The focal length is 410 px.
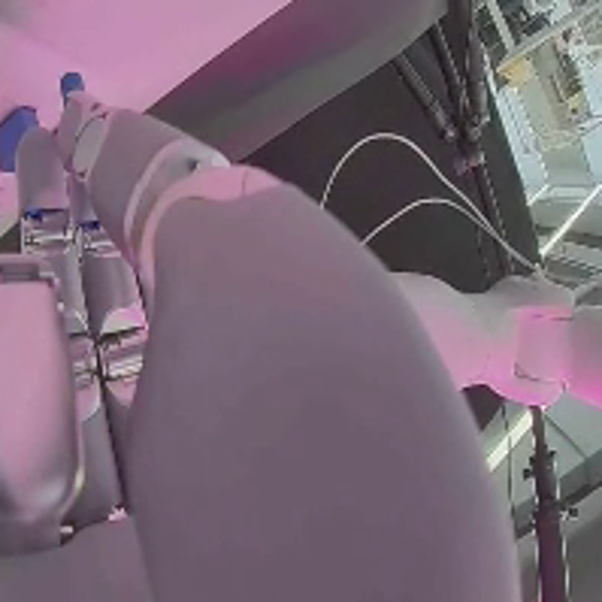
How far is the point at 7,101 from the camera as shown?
5.47 inches

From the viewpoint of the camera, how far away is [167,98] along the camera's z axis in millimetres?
271

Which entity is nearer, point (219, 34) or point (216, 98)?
point (219, 34)

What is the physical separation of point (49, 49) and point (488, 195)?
0.700 metres

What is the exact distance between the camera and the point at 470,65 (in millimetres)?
634

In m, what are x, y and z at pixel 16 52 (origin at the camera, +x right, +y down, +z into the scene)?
(-0.105, -0.077, 0.119)

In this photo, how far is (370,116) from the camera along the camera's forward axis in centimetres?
68.9

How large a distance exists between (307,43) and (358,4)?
5.4cm

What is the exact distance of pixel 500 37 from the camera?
2905 millimetres

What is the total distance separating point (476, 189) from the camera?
2.290 ft

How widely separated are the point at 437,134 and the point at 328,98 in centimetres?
20.6

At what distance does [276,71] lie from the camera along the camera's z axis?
0.368 m

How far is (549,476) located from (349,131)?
58.6cm

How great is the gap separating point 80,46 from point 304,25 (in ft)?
0.670

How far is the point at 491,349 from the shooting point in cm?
42.5

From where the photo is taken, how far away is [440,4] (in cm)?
51.9

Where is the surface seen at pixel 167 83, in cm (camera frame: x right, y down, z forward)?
(-8.5, -11.6, 24.7)

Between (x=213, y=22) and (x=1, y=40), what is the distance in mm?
123

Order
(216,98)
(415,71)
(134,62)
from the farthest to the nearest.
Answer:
1. (415,71)
2. (216,98)
3. (134,62)

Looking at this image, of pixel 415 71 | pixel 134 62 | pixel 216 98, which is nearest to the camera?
pixel 134 62

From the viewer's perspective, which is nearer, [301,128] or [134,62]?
[134,62]

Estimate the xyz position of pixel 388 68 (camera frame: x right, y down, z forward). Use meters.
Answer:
(0.164, -0.317, 0.676)
